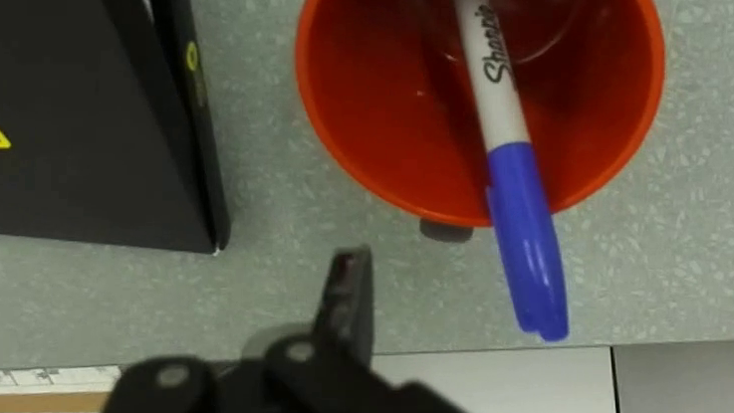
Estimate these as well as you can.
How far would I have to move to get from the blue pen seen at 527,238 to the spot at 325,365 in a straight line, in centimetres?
about 7.9 centimeters
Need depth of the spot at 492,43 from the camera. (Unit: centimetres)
about 19.7 centimeters
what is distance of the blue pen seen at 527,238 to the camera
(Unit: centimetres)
about 17.7 centimeters
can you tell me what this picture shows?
a sharpie marker with a blue cap rests in a round red-orange container on a speckled counter, with a black object to the left and part of a dark gripper at the bottom.
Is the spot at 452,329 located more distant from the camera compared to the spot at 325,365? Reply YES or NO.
YES
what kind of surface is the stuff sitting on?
a speckled grey-green countertop
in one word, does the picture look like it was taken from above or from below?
above
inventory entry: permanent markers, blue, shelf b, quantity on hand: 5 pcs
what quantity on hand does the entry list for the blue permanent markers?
5 pcs
